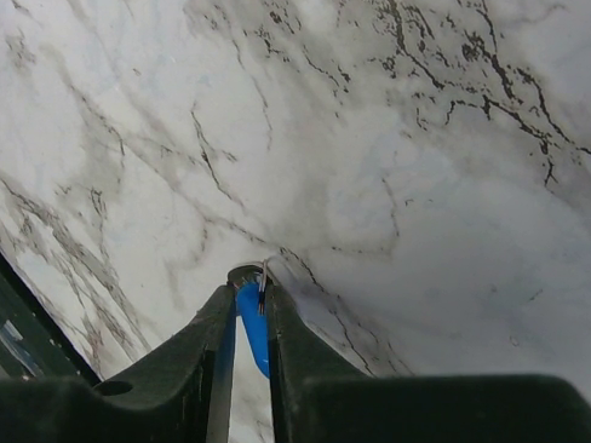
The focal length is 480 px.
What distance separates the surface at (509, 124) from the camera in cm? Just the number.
9.8
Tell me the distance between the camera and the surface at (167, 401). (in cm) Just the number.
6.2
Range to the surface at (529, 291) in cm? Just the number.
11.3
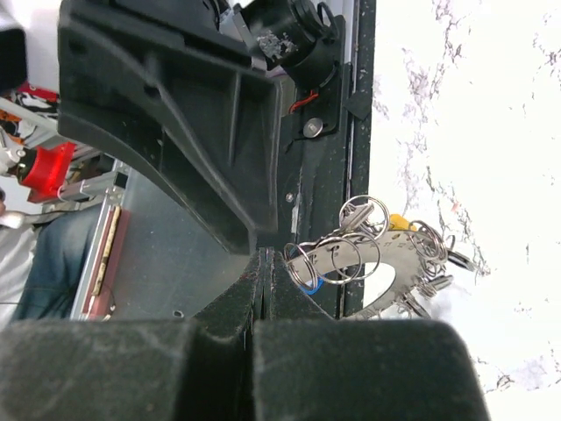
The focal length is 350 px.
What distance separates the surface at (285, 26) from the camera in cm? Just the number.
38.3
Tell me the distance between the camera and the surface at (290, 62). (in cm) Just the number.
44.0
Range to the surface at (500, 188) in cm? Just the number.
31.9
